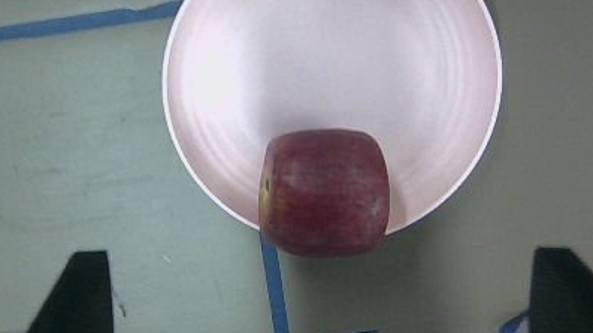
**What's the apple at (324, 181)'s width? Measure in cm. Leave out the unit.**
7.0

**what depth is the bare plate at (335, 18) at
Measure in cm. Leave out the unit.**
42.0

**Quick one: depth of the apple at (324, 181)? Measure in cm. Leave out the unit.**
36.6

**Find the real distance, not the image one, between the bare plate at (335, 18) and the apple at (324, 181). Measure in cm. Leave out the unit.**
10.7

